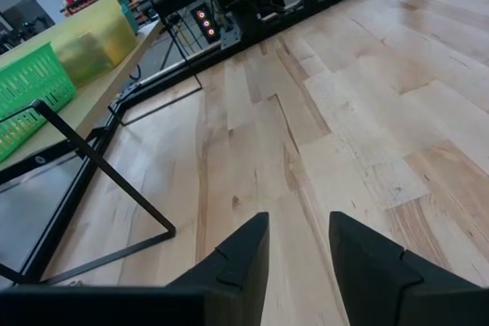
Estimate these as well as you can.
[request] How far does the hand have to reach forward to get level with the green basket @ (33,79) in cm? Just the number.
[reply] 18.2
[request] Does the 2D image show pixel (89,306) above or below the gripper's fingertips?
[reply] below
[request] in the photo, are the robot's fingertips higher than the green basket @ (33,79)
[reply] no
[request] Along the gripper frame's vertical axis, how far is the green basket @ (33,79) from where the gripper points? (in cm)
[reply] 4.1 up
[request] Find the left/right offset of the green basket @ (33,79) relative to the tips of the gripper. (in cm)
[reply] 22.6 to the left
